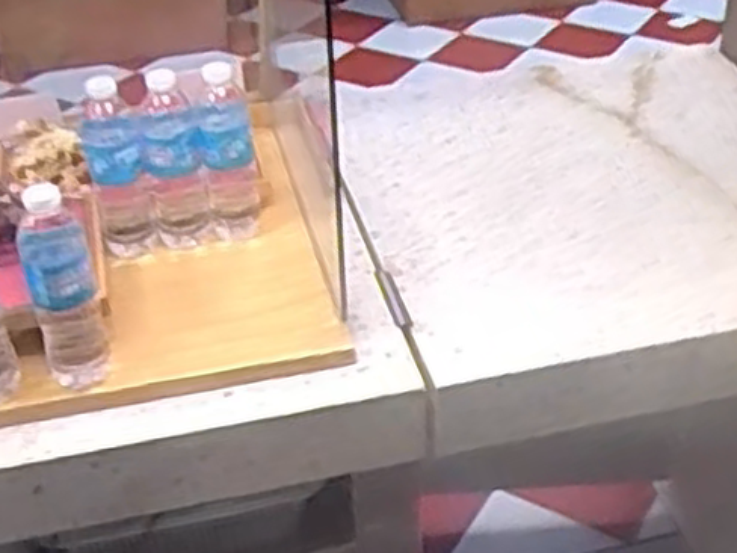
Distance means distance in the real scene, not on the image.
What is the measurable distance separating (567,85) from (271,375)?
0.839 m

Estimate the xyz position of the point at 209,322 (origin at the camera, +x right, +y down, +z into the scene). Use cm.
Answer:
(-17.8, 5.1, 118.2)

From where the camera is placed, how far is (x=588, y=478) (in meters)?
2.373

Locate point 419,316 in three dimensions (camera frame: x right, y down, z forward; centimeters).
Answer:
(6.2, 4.9, 128.1)

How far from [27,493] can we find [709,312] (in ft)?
2.571

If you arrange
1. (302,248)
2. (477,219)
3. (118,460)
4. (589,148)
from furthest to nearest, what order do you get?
(589,148)
(477,219)
(302,248)
(118,460)

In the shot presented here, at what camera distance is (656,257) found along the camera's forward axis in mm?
1342

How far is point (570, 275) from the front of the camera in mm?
1341

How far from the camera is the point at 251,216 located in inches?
54.49

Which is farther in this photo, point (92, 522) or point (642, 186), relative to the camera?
point (642, 186)

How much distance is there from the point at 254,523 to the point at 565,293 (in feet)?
1.547

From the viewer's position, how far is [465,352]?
118.4 centimetres

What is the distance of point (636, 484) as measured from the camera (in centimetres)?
236.1

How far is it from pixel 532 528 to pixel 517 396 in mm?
1301

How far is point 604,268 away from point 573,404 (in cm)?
22.9

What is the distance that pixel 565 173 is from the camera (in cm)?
156.4

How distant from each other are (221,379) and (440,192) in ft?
1.695

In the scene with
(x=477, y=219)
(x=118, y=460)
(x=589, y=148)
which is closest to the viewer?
(x=118, y=460)

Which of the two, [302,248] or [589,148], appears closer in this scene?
[302,248]

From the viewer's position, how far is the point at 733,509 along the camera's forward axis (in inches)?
89.83

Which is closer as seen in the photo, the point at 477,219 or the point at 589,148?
the point at 477,219

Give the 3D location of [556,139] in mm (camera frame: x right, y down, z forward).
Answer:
(299, -218, 1668)

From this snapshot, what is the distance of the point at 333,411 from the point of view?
112.4 centimetres
